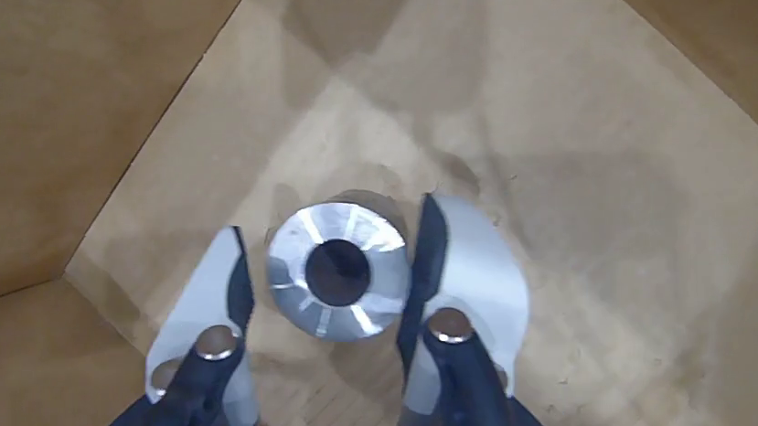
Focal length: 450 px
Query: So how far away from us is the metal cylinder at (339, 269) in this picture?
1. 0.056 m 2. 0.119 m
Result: 2.
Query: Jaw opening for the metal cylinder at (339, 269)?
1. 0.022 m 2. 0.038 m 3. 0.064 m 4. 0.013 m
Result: 2.
